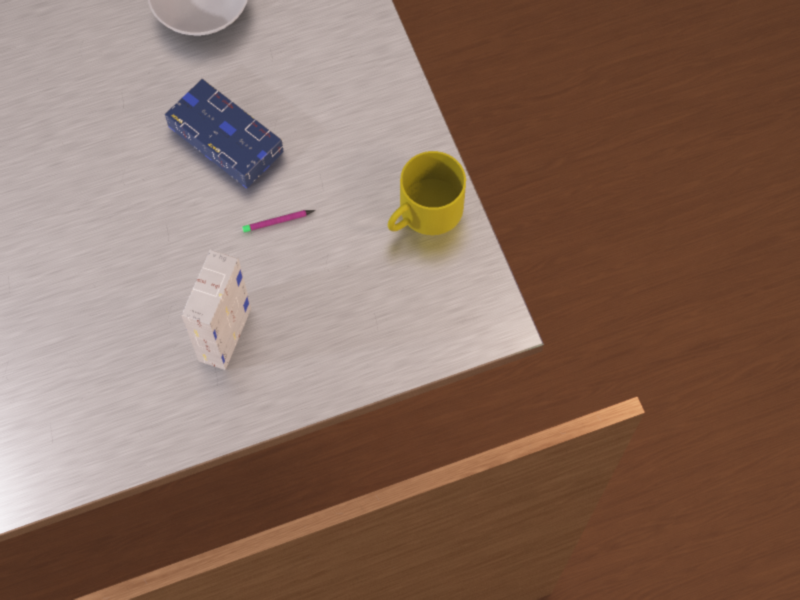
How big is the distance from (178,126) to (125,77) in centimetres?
13.9

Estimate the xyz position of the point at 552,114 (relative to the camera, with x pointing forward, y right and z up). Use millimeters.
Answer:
(2944, 321, 390)

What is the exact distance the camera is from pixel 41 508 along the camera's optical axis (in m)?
1.818

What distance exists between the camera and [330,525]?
5.025ft

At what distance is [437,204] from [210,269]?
1.235 ft

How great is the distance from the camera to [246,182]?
1982 millimetres

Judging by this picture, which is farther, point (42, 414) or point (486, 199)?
point (486, 199)

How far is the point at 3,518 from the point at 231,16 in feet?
2.640

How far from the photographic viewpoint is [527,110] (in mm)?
2948

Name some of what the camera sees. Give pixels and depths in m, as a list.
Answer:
- pen (277, 220): 1.969 m

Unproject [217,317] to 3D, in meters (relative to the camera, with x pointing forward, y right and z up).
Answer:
(1.763, -0.230, -0.022)

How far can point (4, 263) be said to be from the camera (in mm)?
1953

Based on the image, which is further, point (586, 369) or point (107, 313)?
point (586, 369)

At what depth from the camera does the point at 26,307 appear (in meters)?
1.927

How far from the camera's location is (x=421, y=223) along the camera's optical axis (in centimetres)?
194.1

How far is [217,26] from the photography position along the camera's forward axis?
82.34 inches

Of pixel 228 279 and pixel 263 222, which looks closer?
pixel 228 279

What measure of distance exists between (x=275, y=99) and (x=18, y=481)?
2.158 feet
